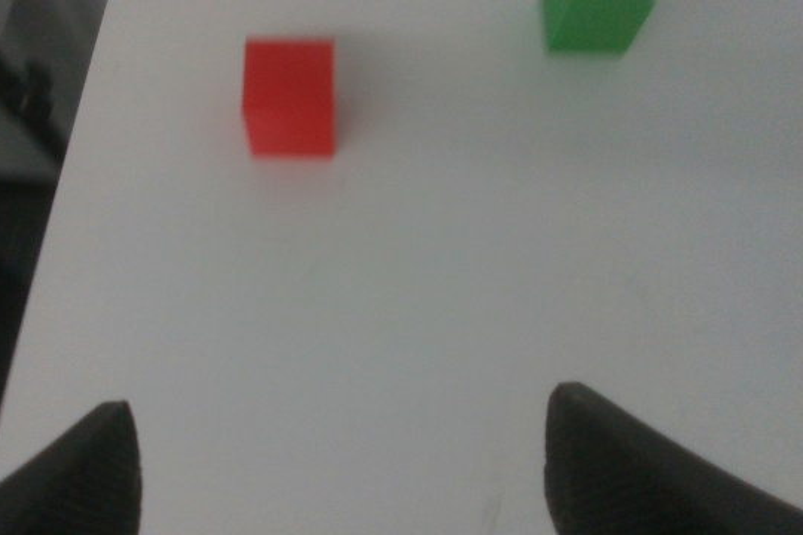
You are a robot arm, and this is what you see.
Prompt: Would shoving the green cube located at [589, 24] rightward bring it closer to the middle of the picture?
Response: No

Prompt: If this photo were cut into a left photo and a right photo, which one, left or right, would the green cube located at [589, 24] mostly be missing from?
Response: Left

